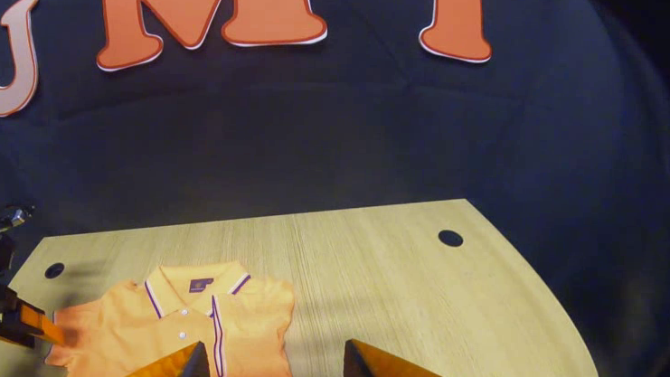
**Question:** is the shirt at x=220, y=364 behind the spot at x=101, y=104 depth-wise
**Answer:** nope

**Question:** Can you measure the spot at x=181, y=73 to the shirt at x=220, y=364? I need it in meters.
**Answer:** approximately 0.463m

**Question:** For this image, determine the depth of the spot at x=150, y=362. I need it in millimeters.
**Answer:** approximately 246mm

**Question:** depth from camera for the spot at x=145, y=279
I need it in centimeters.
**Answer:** approximately 39.1cm

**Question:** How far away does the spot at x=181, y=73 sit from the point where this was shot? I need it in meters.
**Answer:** approximately 0.364m

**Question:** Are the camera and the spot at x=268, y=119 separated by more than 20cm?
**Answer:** yep

